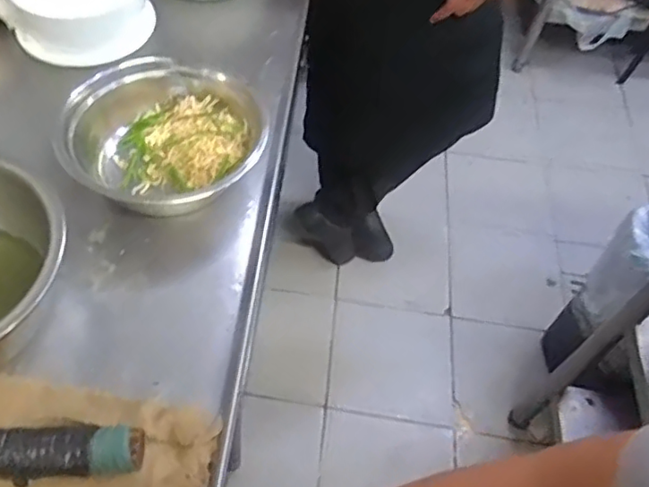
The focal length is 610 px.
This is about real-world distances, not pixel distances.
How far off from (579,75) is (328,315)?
58.78 inches

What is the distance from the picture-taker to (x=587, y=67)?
2429mm

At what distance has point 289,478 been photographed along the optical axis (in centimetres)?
145.1

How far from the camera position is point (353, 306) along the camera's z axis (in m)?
1.66

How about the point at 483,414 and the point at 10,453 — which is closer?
the point at 10,453

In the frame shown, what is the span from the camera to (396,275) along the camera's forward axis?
5.826 feet

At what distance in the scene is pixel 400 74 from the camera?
128.8 centimetres

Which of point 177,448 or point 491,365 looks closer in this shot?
point 177,448

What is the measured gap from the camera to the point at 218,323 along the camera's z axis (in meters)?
0.66

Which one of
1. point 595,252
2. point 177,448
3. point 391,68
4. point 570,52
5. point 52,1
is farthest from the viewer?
point 570,52

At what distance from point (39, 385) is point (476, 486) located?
0.39 meters

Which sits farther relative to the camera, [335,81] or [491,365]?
[491,365]

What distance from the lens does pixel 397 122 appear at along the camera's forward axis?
1.40m

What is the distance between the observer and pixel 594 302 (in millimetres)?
1393

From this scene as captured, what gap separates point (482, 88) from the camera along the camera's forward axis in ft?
4.35

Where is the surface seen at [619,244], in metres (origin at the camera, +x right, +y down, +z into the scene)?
(0.618, 0.003, 1.404)

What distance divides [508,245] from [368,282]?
0.45m

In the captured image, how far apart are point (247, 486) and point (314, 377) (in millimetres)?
311

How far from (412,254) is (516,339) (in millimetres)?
356

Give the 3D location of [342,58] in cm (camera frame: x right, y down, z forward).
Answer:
(3.3, -38.1, 127.3)

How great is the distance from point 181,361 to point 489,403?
112.5 cm

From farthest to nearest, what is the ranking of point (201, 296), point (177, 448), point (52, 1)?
point (52, 1), point (201, 296), point (177, 448)

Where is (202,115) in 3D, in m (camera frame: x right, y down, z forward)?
(-0.143, -0.150, 0.698)
